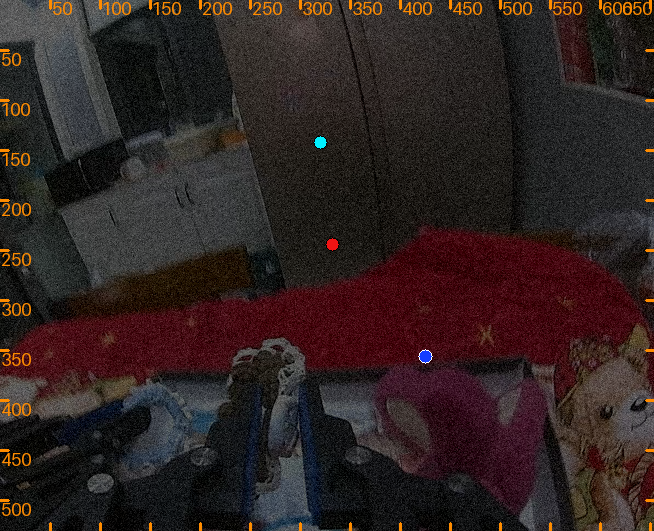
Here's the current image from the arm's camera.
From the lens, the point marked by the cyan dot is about 40.7 inches away.
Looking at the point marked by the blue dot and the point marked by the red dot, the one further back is the point marked by the red dot.
